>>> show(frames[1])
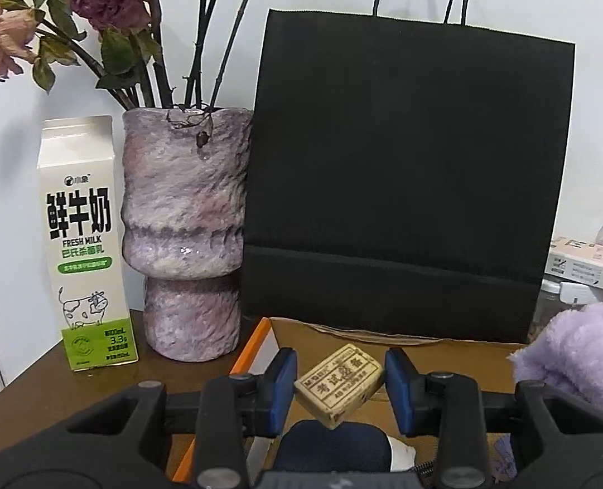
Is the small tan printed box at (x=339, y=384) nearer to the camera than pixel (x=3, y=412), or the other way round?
Going with the small tan printed box at (x=339, y=384).
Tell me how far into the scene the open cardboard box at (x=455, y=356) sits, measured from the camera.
Estimated at 0.323 m.
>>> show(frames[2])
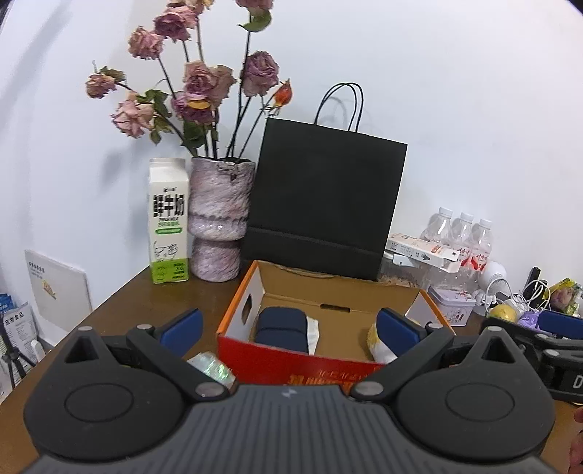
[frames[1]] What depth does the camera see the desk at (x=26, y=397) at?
It's 0.300 m away.
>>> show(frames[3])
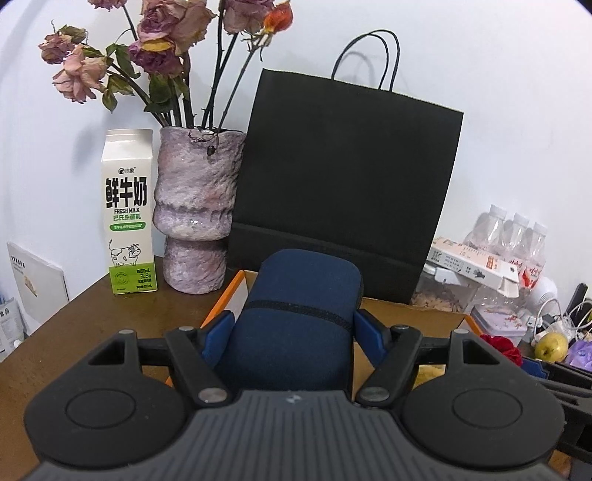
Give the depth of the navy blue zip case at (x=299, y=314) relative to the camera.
It's 0.141 m away.
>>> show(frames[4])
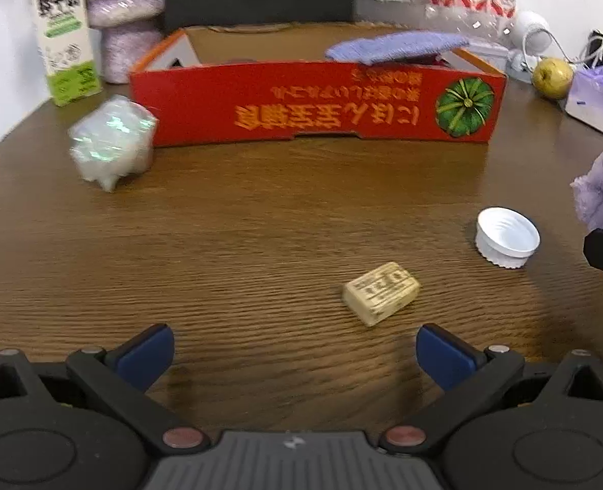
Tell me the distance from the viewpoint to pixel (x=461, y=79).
The camera is 0.278 m from pixel (x=461, y=79).
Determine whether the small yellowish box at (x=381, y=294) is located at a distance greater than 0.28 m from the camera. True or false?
false
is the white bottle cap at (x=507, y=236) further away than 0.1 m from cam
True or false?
true
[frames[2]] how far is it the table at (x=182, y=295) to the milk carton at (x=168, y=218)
About 0.140 m apart.
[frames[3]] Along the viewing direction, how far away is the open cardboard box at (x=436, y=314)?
Around 0.335 m.
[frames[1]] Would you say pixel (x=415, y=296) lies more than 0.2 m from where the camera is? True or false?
true
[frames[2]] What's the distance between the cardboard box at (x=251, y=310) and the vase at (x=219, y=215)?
roughly 0.175 m
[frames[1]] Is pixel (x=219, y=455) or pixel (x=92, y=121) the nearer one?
Should be pixel (x=219, y=455).
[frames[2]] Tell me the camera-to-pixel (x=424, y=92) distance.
About 0.473 m from the camera.
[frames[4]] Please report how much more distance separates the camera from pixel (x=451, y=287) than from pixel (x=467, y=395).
It's 0.117 m deeper.
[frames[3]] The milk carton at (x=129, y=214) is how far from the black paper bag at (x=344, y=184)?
approx 0.276 m
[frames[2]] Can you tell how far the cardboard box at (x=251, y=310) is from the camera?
Looks like 0.419 m.
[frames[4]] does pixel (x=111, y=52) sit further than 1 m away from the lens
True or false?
false
